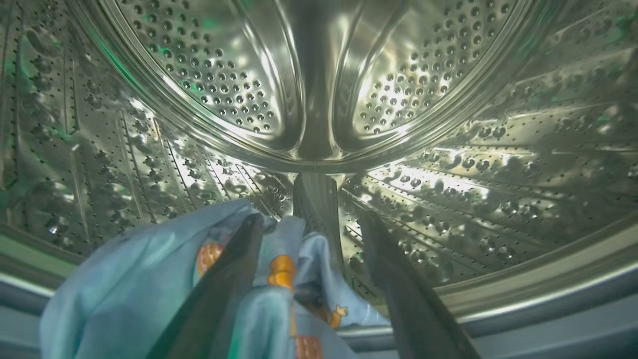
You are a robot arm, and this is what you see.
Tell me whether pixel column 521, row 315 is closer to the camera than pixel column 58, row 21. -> Yep.
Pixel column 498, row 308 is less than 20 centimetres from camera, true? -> Yep.
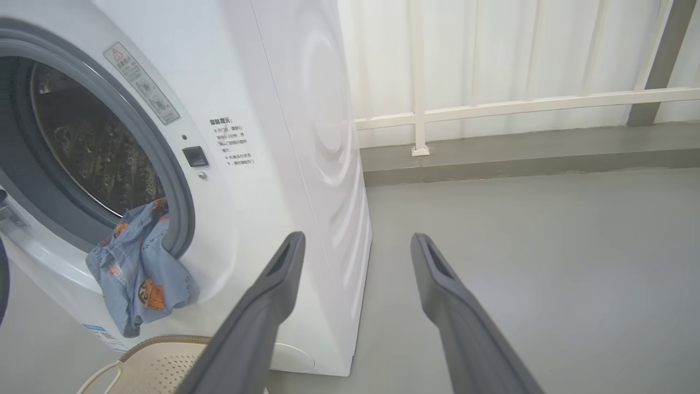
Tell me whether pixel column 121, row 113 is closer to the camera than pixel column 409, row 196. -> Yep.
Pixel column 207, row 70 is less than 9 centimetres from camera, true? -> Nope.
